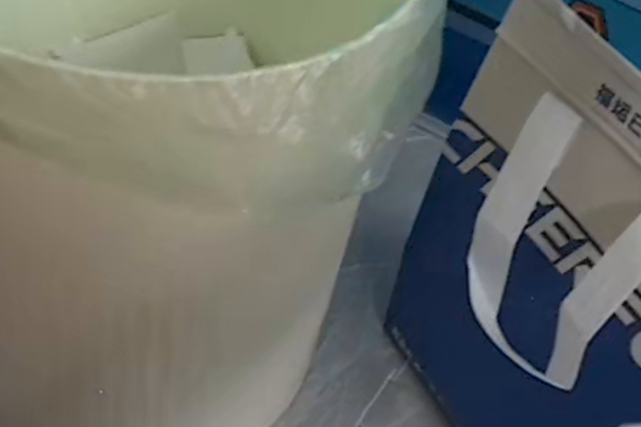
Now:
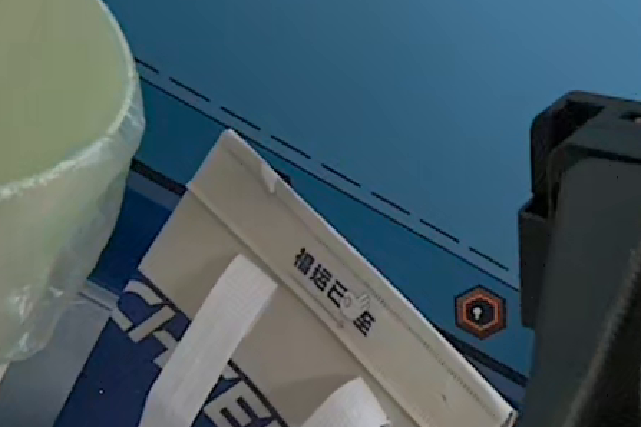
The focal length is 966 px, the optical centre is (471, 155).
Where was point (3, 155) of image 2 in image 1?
[343, 16]
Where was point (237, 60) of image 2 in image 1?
out of view
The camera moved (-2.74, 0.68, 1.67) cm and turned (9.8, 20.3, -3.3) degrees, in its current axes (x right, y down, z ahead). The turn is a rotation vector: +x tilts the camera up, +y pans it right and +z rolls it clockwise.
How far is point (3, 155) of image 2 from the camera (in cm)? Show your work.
In image 1: (343, 16)
Lens distortion: small, but non-square pixels can throw off triangulation
Depth ≈ 49.3 cm
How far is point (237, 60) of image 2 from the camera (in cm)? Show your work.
In image 1: out of view, so can't triangulate
Depth ≈ 74.2 cm
